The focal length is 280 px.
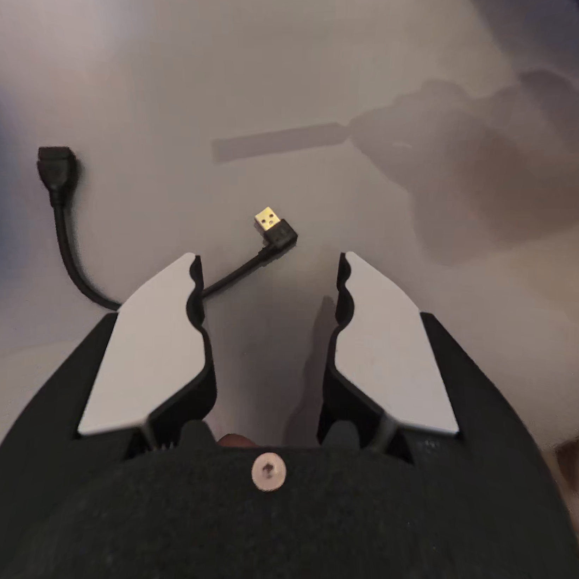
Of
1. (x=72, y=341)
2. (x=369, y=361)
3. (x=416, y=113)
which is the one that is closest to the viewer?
(x=369, y=361)

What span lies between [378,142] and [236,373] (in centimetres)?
17.8

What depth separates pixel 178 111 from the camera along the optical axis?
7.56 inches

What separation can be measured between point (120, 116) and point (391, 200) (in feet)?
0.649

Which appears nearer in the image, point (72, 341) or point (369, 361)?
point (369, 361)

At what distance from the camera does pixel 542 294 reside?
17.8cm

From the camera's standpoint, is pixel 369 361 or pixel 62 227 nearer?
pixel 369 361

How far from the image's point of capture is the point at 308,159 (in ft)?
0.622

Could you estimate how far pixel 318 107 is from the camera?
0.198 m

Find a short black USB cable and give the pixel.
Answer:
(70, 258)

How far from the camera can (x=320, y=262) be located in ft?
0.576

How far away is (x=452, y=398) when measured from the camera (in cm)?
6.9

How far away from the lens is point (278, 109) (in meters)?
0.196

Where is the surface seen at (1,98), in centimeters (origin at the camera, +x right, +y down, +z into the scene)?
(-21.1, -14.0, 18.7)

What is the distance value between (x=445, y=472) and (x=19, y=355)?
0.682ft

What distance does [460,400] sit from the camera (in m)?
0.068

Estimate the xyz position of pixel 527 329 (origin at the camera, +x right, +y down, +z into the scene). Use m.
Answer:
(0.136, 0.022, 0.173)

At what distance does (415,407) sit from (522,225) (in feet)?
0.596
